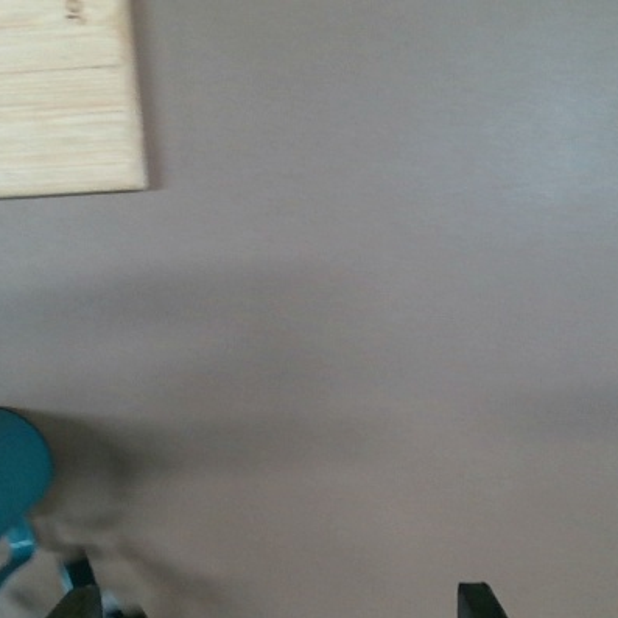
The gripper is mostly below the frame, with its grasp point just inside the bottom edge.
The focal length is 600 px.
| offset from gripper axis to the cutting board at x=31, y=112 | Left 14.5 cm; up 18.3 cm |
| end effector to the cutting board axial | 18.5 cm |
